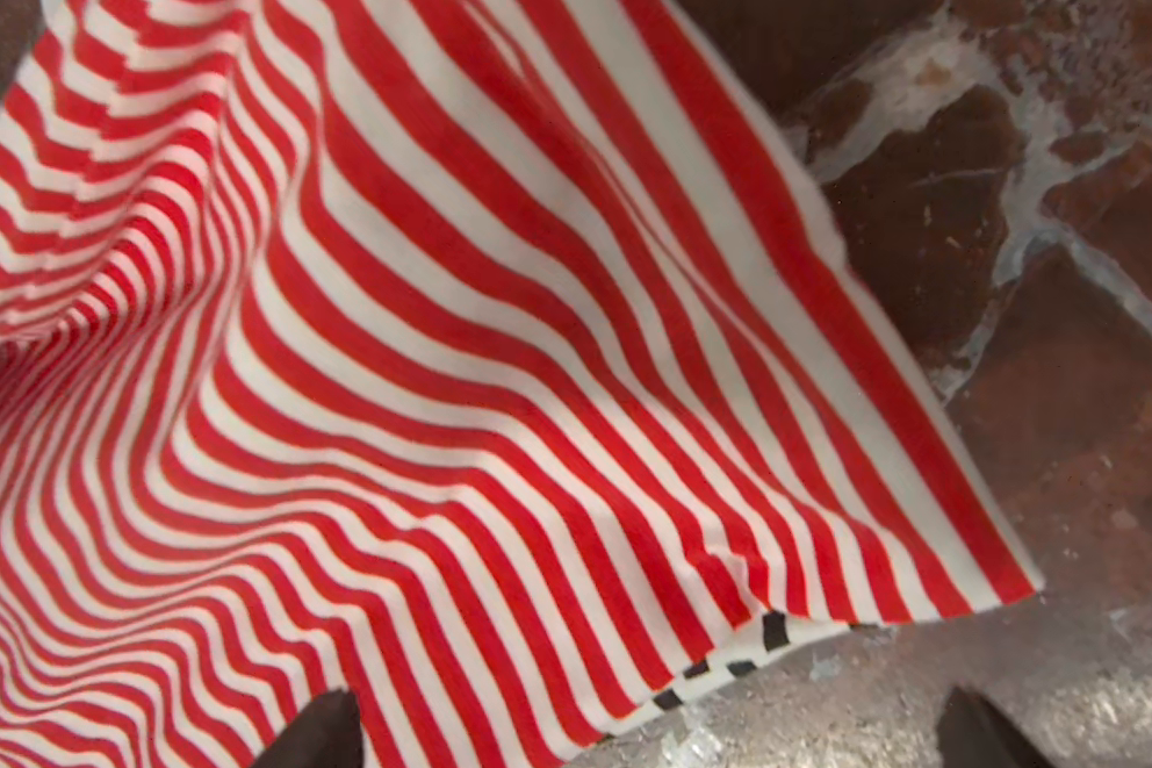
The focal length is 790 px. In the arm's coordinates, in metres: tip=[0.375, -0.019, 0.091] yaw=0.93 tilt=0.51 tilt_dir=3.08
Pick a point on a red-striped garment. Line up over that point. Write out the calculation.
Red-striped garment: at (244, 511)
Spot straight below the gripper: (732, 555)
Error right in the picture ≈ -0.104 m
Error up in the picture ≈ 0.001 m
Picture right, in the arm's axes = (cos(yaw), sin(yaw)) = (cos(0.93), sin(0.93)) = (0.598, 0.802)
Picture up, in the arm's axes = (-sin(yaw), cos(yaw)) = (-0.802, 0.598)
Move = error right × picture right + error up × picture up = -0.104 × (0.598, 0.802) + 0.001 × (-0.802, 0.598) = (-0.063, -0.083) m
New position = tip + move = (0.375, -0.019) + (-0.063, -0.083) = (0.312, -0.102) m
Distance to move = √((-0.063)² + (-0.083)²) = 0.104 m
Lined up before moving (within 0.02 m)? 0.104 ≥ 0.02, so no
